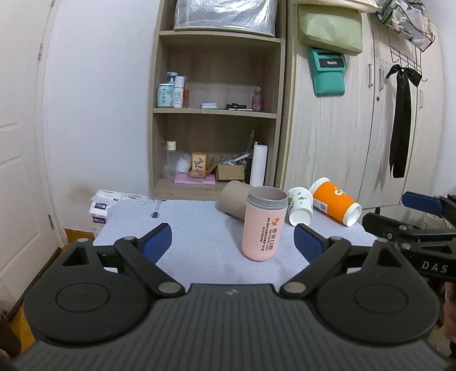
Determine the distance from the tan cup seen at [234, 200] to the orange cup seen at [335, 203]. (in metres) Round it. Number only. 0.25
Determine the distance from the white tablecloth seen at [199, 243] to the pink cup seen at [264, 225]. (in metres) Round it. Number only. 0.13
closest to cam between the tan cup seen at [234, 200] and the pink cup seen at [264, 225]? pink cup
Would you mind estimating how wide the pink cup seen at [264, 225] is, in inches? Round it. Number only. 2
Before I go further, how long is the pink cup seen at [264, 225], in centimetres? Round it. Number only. 12
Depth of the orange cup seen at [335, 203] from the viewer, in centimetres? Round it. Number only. 47
